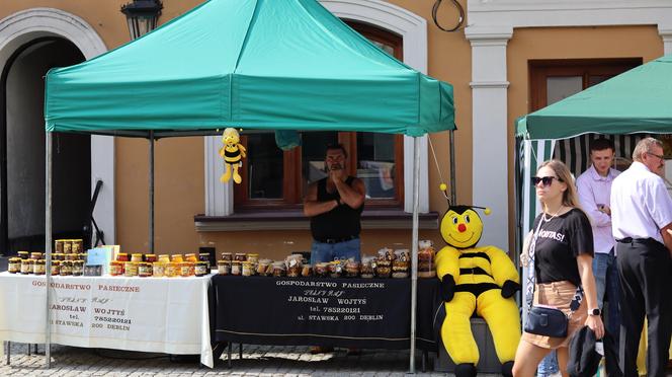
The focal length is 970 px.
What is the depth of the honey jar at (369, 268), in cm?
729.3
